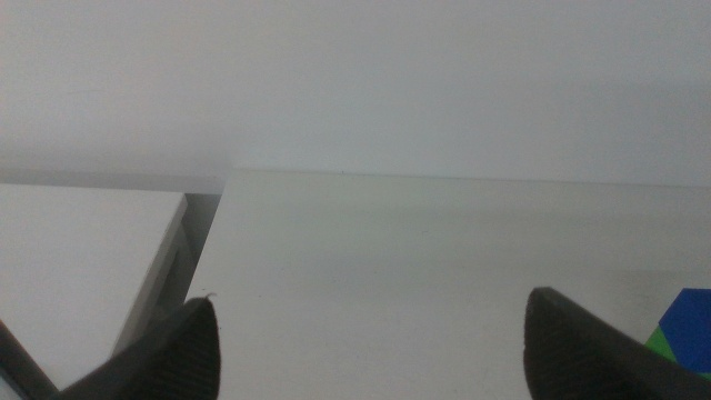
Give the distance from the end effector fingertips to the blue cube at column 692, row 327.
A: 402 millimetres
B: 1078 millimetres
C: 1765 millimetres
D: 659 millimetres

A

